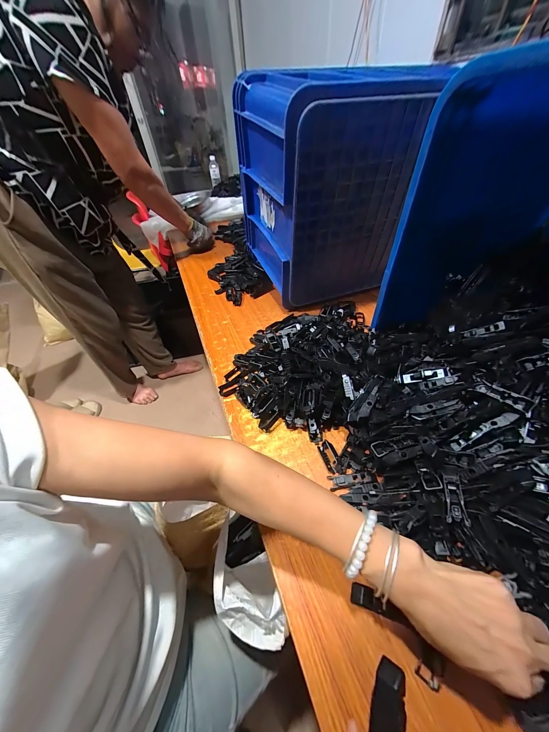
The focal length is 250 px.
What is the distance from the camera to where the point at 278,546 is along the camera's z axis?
12.07 inches

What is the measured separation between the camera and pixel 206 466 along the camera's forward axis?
22.9 cm

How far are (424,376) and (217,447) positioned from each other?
14.12 inches

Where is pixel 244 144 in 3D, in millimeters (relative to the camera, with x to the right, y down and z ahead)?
(-71, -529, 587)

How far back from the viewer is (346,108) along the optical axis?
381 mm

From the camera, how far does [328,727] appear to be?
8.48 inches

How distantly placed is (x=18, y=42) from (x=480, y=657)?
1109mm

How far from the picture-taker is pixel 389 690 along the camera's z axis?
19.0 centimetres

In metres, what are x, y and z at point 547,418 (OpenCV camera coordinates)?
(0.341, 0.066, 0.307)

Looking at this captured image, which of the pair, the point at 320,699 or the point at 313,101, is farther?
the point at 313,101

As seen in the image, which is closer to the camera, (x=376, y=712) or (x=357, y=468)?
(x=376, y=712)

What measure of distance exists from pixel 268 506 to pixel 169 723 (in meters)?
0.30

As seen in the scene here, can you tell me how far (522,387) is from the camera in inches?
13.60

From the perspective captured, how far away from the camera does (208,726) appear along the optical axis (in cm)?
28.8

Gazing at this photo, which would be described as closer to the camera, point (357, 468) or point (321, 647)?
point (321, 647)

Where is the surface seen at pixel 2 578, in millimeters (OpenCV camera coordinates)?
(-145, 113, 131)

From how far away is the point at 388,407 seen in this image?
35.6 cm

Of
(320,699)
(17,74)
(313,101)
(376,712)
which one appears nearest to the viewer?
(376,712)

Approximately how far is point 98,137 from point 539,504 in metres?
1.06

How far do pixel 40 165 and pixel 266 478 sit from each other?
2.920 ft

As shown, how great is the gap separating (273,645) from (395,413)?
327 millimetres

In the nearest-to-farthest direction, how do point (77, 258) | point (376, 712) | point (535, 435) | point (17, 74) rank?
point (376, 712) → point (535, 435) → point (17, 74) → point (77, 258)

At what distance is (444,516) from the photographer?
10.80 inches
